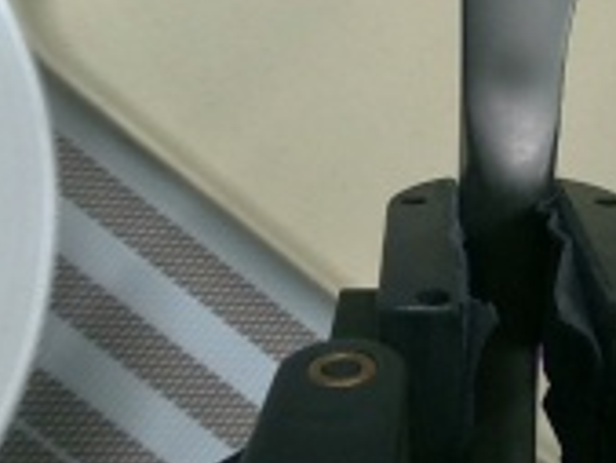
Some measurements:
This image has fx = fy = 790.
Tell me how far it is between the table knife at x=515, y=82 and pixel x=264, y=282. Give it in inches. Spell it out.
Five inches.

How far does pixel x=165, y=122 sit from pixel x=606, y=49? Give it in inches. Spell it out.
Five inches.

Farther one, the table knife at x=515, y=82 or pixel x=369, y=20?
Pixel x=369, y=20.

